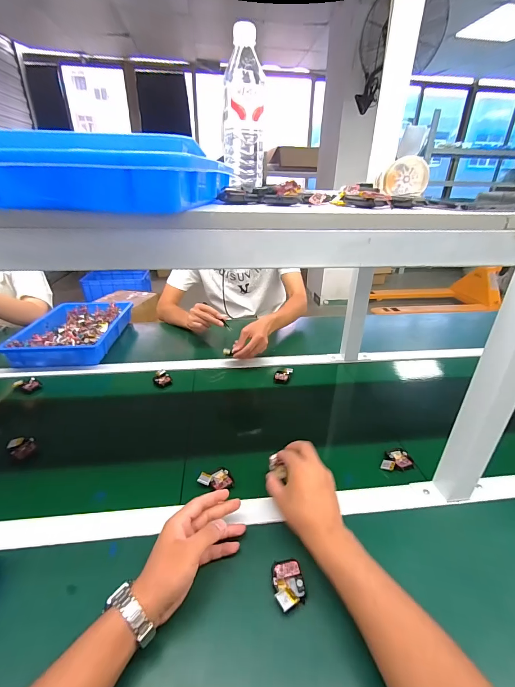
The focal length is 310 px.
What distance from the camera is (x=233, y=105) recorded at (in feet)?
1.51

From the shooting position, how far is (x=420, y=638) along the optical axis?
278 millimetres

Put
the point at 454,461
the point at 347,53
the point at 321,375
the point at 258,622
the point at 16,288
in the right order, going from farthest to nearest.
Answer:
1. the point at 347,53
2. the point at 16,288
3. the point at 321,375
4. the point at 454,461
5. the point at 258,622

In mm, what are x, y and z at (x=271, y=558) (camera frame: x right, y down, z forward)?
(18, 278, 404)

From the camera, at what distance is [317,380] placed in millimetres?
904

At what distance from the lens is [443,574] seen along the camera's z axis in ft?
1.43

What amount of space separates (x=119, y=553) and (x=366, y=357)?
0.71 metres

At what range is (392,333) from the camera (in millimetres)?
1581

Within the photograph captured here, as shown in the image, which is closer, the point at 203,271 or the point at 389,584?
the point at 389,584

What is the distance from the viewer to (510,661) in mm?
358

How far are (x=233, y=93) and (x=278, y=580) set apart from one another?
0.66m

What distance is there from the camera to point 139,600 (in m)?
0.32

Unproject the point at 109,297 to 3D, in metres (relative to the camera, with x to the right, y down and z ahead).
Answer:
(-1.177, -0.369, 2.486)

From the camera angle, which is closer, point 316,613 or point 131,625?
point 131,625

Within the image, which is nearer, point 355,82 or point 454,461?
point 454,461

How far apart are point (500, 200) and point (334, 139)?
2.38 metres

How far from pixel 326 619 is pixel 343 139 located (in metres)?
2.68

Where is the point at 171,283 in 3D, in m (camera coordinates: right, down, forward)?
(-0.304, -0.211, 1.102)

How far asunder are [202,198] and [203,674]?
0.50 metres

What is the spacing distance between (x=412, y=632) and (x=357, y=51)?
2801 mm

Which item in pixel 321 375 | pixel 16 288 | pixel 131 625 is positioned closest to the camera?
pixel 131 625

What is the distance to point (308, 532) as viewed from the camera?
0.38 m

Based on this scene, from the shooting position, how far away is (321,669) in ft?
1.04
